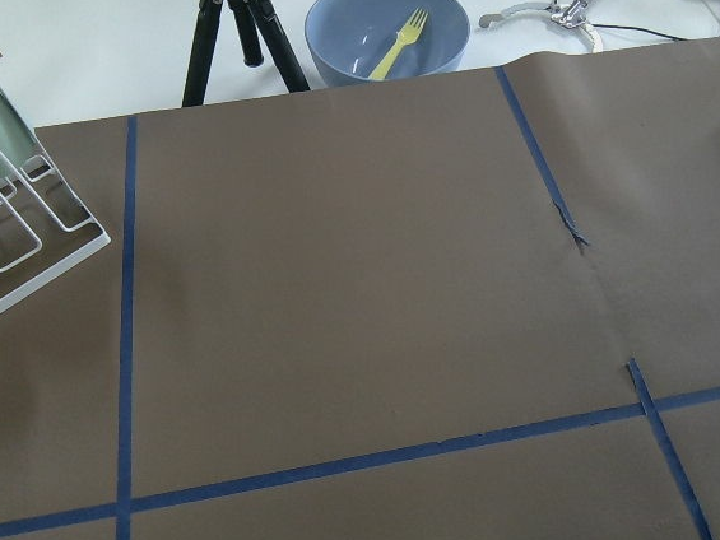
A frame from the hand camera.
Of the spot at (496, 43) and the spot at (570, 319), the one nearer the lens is the spot at (570, 319).
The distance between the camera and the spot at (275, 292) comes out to 512 mm.
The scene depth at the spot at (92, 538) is 411 mm.
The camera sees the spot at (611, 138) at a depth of 600 mm.
